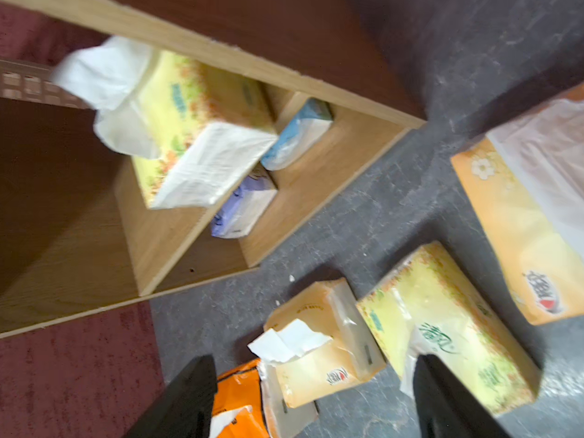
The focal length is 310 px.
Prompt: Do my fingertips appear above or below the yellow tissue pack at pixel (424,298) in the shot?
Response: below

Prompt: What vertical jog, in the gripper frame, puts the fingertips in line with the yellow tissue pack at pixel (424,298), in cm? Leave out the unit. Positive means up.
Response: -9.4

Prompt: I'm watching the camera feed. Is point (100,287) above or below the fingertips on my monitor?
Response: above

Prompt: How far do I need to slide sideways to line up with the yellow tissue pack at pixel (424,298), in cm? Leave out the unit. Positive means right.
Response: 9.2

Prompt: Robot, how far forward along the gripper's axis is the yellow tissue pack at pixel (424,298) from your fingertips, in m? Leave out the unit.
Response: 0.131

